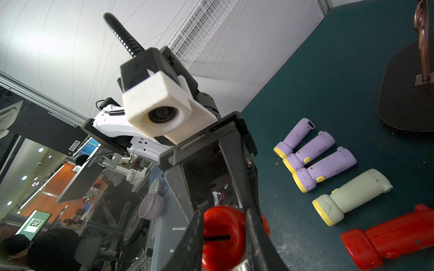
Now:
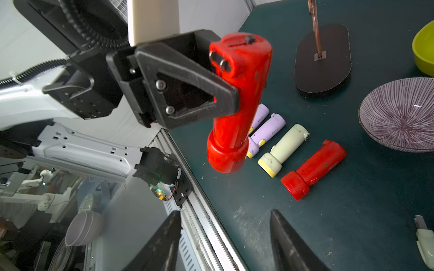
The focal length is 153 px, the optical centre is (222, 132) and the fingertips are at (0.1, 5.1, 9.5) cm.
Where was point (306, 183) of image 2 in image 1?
[379, 254]
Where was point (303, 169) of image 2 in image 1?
[377, 234]
